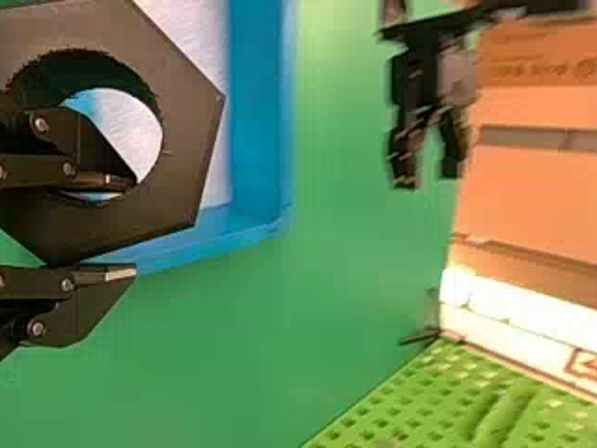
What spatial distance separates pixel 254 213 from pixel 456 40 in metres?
0.286

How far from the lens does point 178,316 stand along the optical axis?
1.737 feet

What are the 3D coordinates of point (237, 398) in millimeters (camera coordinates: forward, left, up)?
(640, 97, -280)

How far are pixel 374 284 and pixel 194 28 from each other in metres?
0.616

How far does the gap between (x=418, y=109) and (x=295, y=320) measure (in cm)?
45.8

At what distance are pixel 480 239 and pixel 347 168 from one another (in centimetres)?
196.1

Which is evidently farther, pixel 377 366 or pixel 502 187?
pixel 502 187

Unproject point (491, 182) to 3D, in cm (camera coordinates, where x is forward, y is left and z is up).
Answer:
(235.5, -113.1, 24.6)

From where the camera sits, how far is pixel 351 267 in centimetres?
79.7

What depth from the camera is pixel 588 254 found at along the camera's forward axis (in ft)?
6.702

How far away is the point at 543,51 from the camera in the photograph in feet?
7.274

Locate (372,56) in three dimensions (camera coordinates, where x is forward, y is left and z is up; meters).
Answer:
(0.715, -0.131, 0.296)

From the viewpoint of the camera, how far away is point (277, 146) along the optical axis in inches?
18.28

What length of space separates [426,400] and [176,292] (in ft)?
2.256

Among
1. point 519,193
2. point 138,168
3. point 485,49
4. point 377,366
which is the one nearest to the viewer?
point 138,168

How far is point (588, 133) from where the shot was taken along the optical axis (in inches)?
80.50

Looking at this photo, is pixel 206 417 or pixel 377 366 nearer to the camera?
pixel 206 417

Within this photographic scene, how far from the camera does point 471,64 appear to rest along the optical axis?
0.378m

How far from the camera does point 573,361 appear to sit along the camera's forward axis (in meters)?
1.202

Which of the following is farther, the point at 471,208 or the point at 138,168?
the point at 471,208

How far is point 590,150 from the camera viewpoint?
2038 millimetres

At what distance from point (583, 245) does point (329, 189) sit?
1967 millimetres

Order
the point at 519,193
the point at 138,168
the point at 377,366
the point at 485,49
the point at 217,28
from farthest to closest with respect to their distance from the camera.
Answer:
the point at 485,49 → the point at 519,193 → the point at 377,366 → the point at 217,28 → the point at 138,168
